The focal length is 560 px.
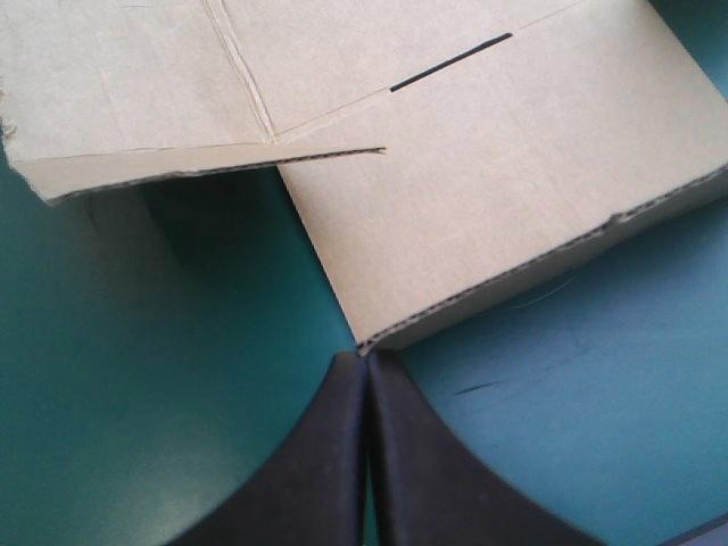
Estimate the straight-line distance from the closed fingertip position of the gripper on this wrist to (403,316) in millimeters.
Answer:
92

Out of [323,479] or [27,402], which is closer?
[323,479]

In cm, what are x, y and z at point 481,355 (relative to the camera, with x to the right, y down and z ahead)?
(4.5, 4.1, 20.7)

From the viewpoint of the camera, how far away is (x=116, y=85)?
0.26 meters

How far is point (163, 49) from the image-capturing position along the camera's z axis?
0.875ft

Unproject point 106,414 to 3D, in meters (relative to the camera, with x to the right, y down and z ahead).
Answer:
(-0.098, 0.066, 0.221)

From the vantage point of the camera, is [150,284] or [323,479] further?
[150,284]

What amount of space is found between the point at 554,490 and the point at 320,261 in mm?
117

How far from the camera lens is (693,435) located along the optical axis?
190 millimetres

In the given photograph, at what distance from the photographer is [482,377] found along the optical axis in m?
0.20

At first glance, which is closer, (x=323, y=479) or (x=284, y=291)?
(x=323, y=479)

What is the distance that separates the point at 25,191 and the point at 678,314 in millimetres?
274

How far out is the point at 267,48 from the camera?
260 millimetres

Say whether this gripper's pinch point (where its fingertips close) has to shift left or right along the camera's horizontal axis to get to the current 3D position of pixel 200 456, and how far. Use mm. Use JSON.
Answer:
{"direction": "left", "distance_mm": 61}

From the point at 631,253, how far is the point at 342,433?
166 mm

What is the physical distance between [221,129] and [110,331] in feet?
0.32

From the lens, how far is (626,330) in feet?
0.67

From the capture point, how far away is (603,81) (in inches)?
9.14

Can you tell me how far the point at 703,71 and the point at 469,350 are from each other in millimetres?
148

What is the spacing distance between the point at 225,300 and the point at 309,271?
3.6 cm

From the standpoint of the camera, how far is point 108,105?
10.23 inches

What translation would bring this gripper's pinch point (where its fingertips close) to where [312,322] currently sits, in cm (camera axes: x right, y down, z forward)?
(-2.0, -0.1, 10.0)

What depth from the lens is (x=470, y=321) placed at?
21.2cm

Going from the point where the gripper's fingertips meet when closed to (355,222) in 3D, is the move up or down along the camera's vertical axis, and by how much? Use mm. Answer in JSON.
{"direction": "up", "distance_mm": 41}

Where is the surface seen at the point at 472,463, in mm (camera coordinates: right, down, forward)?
(15, 29, 76)
